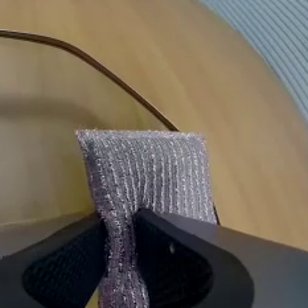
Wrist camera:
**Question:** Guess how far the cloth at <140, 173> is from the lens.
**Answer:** Around 11.1 cm.

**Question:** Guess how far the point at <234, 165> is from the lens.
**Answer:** Around 27.2 cm.

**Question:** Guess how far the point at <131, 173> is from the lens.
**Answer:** Around 10.9 cm.

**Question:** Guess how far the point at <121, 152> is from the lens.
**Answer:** Around 10.9 cm.

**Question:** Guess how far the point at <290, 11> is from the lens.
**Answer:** Around 51.5 cm.

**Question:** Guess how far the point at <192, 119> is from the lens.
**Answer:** Around 26.5 cm.

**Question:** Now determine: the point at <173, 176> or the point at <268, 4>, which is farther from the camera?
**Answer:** the point at <268, 4>

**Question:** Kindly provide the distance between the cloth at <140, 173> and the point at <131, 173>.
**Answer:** ~0.5 cm

